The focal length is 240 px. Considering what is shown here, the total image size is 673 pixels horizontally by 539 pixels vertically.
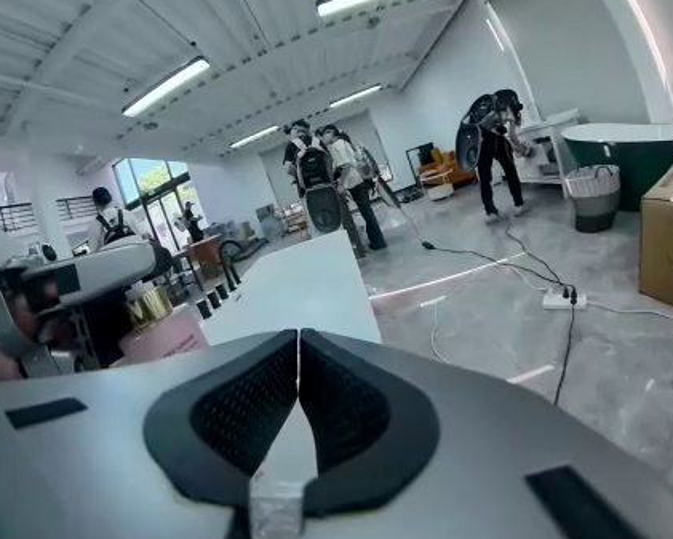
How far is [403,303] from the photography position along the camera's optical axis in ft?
5.51

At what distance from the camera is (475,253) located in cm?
191.1

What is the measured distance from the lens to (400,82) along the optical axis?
167.71 inches

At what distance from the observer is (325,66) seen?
10.255 ft

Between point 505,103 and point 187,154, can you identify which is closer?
point 505,103

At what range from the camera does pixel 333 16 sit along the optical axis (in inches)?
75.23

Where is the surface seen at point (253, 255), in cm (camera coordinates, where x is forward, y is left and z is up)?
(446.1, 158.2, 24.3)

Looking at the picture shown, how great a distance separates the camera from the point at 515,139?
1826mm

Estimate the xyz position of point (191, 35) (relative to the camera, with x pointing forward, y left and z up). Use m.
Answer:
(1.384, 1.374, 2.212)

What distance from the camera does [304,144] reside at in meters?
2.03

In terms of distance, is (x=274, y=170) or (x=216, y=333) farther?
(x=274, y=170)

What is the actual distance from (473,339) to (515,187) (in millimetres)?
1854

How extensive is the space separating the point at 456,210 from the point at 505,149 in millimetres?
1250

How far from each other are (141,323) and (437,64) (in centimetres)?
524.3

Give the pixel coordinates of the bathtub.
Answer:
(624, 154)

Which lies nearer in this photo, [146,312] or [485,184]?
[146,312]

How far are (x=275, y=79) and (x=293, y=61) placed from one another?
18.34 inches

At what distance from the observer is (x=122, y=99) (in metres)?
1.72
